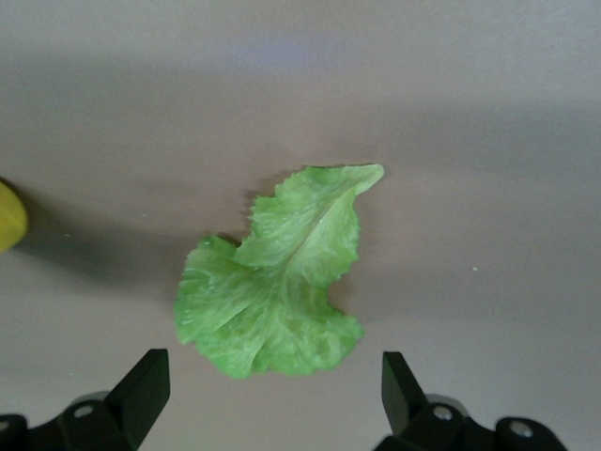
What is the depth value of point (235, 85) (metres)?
Point (235, 85) sits about 0.175 metres away.

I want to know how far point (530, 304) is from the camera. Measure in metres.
That's 0.228 metres.

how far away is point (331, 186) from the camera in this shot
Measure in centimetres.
18.7 centimetres or so.

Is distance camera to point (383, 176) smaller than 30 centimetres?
yes

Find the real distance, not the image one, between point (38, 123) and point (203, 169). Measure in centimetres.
The distance is about 8.8 centimetres.

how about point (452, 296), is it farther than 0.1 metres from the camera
yes

